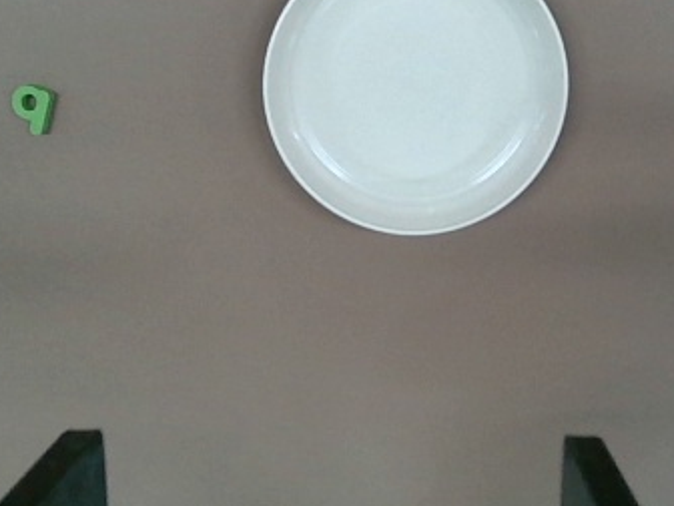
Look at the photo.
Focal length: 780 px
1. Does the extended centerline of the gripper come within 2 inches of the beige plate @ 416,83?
no
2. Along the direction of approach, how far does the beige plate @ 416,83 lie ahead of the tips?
0.371 metres
